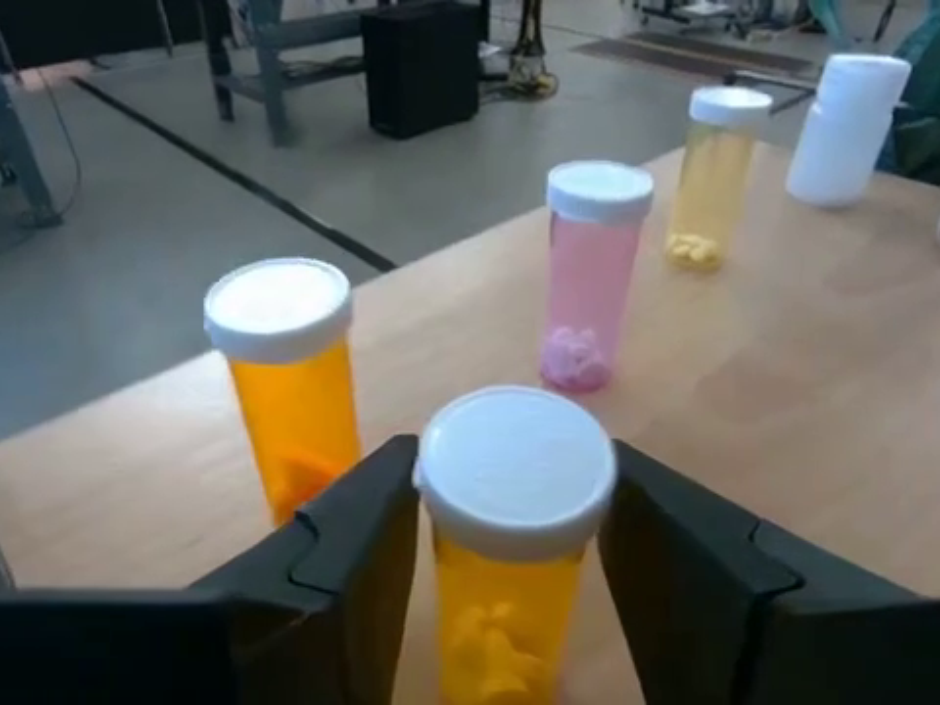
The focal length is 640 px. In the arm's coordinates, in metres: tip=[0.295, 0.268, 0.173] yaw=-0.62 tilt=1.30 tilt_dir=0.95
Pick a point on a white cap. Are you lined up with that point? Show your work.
White cap: pixel (512, 461)
Where the gripper would land if lowered vertically: (517, 468)
Gap right in the picture: about -0.003 m
Gap up in the picture: about -0.018 m
Picture right, in the arm's axes = (cos(yaw), sin(yaw)) = (cos(-0.62), sin(-0.62)) = (0.814, -0.581)
Picture up, in the arm's axes = (-sin(yaw), cos(yaw)) = (0.581, 0.814)
Move = gap right * picture right + gap up * picture up = -0.003 * (0.814, -0.581) + (-0.018) * (0.581, 0.814) = (-0.013, -0.013) m
Target = tip + move = (0.295, 0.268) + (-0.013, -0.013) = (0.282, 0.255) m
Length of the move = sqrt((-0.013)^2 + (-0.013)^2) = 0.018 m
Lined up (within 0.02 m)? 0.018 < 0.02, so yes
